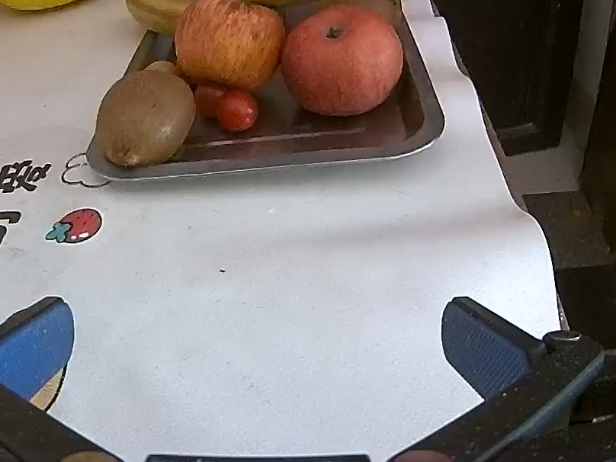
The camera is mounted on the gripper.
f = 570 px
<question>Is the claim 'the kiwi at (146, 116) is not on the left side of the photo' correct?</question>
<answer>no</answer>
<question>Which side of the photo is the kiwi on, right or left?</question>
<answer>left</answer>
